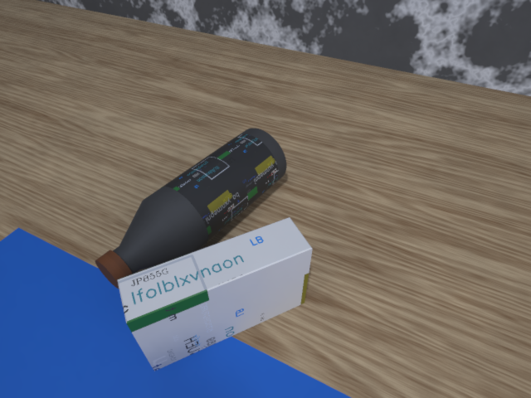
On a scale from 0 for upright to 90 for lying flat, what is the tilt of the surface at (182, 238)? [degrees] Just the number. 21
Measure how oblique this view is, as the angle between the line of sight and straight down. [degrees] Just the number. 46
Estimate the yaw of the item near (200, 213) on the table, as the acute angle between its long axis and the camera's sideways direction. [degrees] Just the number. 52
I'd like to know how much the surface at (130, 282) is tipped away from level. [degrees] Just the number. 0
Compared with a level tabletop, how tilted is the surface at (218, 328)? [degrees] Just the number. 90
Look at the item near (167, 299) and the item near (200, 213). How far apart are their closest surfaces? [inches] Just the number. 1.1
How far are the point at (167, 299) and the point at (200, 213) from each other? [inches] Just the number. 3.9
